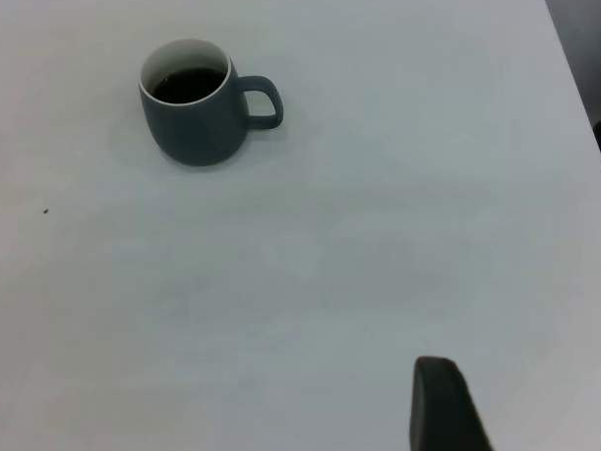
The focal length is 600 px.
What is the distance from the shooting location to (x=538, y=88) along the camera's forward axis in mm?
614

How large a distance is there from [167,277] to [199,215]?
67mm

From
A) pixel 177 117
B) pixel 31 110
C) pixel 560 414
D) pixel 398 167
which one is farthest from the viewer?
pixel 31 110

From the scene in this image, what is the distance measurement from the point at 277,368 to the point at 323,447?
2.71 inches

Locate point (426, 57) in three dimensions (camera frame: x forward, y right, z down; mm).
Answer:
(641, 133, -178)

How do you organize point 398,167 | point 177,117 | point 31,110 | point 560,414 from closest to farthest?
point 560,414, point 177,117, point 398,167, point 31,110

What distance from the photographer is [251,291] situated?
51.0 centimetres

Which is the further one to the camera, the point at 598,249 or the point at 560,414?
the point at 598,249

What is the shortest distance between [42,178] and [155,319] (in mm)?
192

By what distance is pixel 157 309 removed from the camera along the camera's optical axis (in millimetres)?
504

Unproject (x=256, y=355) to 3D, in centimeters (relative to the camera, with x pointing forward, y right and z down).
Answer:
(48.1, -3.6, 10.5)

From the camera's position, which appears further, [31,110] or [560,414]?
[31,110]

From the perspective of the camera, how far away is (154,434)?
17.79 inches

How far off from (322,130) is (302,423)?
28.4 cm

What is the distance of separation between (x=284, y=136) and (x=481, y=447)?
0.523 m

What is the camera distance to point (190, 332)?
1.616 feet

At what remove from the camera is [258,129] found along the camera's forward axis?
0.595 meters

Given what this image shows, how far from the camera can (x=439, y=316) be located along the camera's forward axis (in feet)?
1.618

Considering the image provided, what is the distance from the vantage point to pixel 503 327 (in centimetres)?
48.7

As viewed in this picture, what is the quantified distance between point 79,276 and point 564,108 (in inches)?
19.13

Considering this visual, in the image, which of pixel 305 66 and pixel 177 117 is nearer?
pixel 177 117

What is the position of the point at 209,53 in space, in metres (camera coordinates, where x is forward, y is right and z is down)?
(0.560, -0.085, -0.160)

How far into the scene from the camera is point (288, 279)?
515 millimetres
